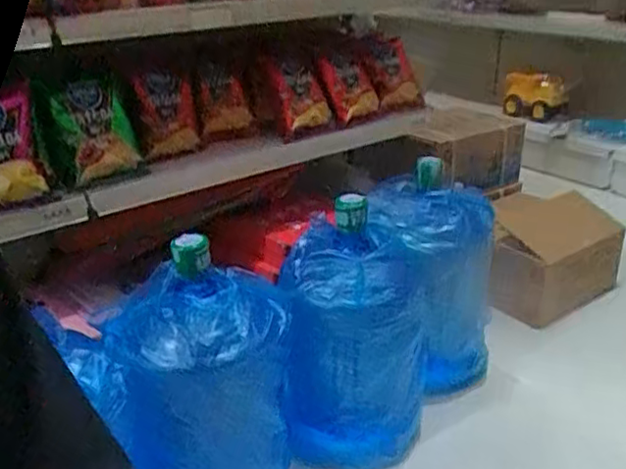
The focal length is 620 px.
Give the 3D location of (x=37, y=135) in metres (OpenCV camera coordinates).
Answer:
(-0.486, -0.174, 1.091)

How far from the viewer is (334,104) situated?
59.20 inches

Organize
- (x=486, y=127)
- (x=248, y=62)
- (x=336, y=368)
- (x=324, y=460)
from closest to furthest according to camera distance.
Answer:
(x=336, y=368)
(x=324, y=460)
(x=248, y=62)
(x=486, y=127)

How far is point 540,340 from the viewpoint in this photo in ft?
7.99

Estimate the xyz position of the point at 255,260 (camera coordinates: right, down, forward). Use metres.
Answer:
(-0.134, 0.061, 1.444)

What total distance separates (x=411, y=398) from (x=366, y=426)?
133 mm

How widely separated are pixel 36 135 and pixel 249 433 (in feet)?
2.08

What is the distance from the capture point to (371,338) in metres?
1.05

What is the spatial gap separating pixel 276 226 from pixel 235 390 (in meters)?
0.59

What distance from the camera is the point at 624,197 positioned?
2279 millimetres

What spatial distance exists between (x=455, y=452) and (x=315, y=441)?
0.991ft

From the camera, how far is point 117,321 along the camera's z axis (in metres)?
0.95

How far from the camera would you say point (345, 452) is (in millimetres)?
1184

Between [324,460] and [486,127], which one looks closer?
[324,460]

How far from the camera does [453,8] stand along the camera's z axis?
261.4cm

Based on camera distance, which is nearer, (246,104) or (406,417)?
(406,417)

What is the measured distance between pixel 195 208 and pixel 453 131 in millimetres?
795

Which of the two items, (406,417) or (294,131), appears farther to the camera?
(294,131)

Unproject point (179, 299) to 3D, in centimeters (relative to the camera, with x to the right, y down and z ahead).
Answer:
(-20.6, 10.0, 94.9)

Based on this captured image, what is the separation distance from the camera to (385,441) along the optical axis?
3.880ft

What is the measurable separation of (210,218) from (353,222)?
0.51 m

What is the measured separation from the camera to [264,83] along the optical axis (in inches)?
54.63

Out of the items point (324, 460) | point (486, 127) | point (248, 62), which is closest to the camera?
point (324, 460)
